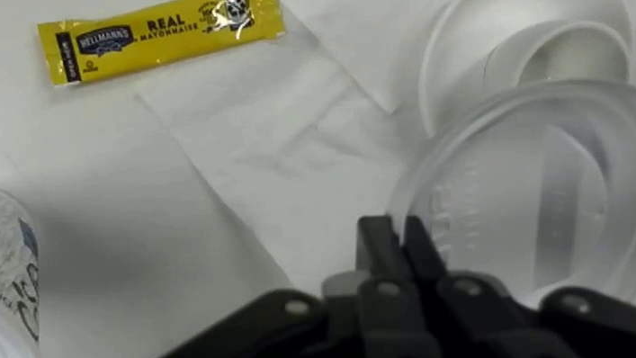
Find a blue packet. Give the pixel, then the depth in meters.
I can't tell, because I don't see any blue packet.
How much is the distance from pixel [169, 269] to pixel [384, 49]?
Going straight from pixel [169, 269] to pixel [384, 49] covers 0.163 meters.
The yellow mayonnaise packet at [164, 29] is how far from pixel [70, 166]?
Straight-line distance, pixel [70, 166] to the yellow mayonnaise packet at [164, 29]: 0.083 meters.
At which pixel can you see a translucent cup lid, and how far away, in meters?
[506, 191], 0.195 meters
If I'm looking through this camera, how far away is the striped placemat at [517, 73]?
I don't see a striped placemat.
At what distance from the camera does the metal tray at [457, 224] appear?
I can't tell, because I don't see any metal tray.
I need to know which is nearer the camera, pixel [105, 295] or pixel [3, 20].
Between pixel [105, 295] and pixel [3, 20], the lens is nearest to pixel [3, 20].
